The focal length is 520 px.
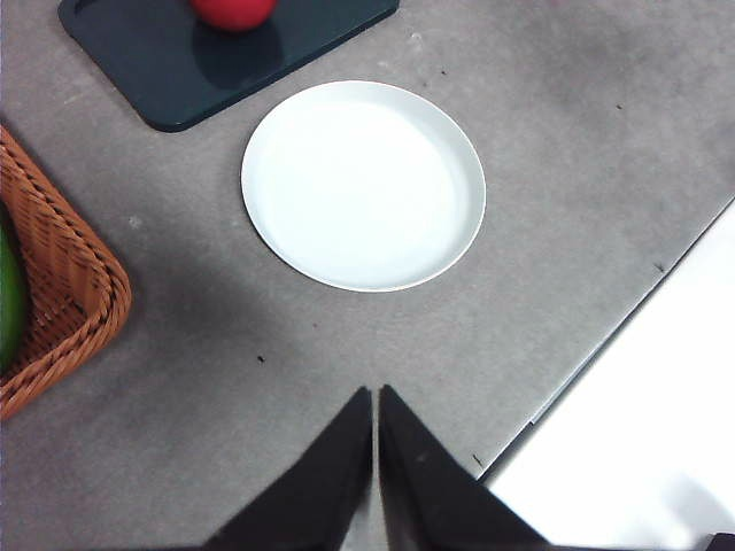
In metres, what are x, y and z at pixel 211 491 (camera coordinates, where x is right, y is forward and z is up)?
(-0.101, 0.321, -0.132)

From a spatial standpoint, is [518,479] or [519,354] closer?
[518,479]

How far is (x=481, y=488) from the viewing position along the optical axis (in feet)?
0.260

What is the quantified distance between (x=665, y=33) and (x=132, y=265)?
21.92 inches

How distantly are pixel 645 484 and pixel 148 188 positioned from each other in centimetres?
41.4

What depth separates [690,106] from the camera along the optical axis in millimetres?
505

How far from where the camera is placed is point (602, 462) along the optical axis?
0.361 metres

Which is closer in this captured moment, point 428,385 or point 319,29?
point 428,385

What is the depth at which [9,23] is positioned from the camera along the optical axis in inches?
17.08

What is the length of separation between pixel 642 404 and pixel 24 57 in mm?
551

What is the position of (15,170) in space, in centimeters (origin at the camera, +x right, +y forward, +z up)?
(-21.7, 31.5, 6.4)

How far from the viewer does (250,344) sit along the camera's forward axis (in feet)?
1.177

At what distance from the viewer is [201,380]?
346 millimetres

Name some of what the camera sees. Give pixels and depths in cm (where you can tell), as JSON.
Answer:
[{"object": "plate", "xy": [362, 183], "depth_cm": 41.7}, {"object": "tomato", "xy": [236, 10]}]

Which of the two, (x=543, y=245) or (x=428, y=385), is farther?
(x=543, y=245)

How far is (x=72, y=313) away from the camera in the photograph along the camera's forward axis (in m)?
0.340

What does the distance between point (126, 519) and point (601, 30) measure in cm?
58.5

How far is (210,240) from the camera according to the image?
38.4 cm
